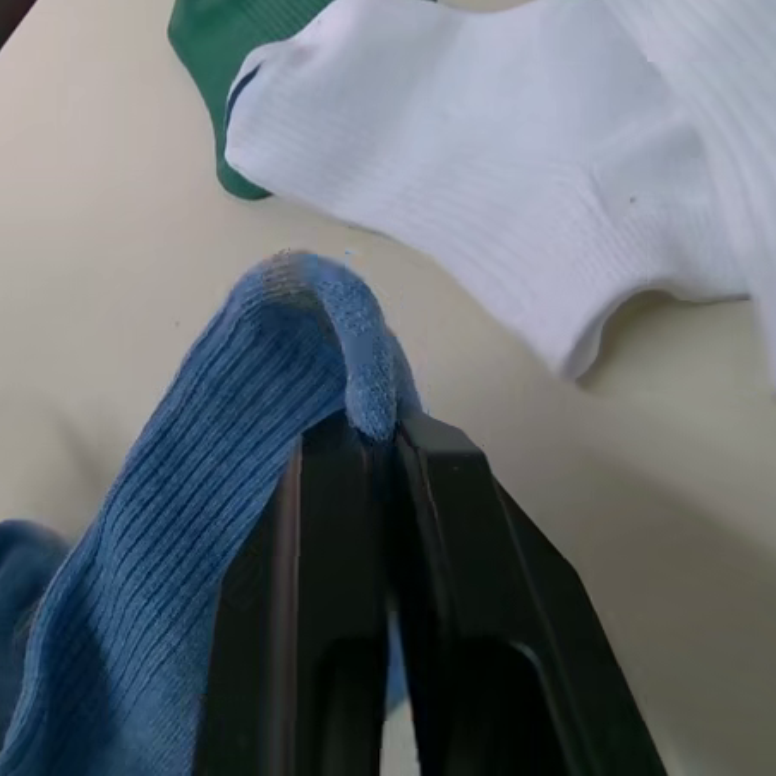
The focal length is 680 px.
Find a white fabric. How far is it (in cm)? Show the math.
Position in the image: (514, 145)
Opposite edges: (440, 263), (602, 6)
Apparent size = √((602 − 440)² + (263 − 6)²) = 304 px
True size ≈ 7.5 cm
Distance from the camera = focal length × true size / apparent size = 680 × 7.5 / 304 = 16.8 cm
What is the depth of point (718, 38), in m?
0.138
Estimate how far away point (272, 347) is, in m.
0.111
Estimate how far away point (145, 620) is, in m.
0.126
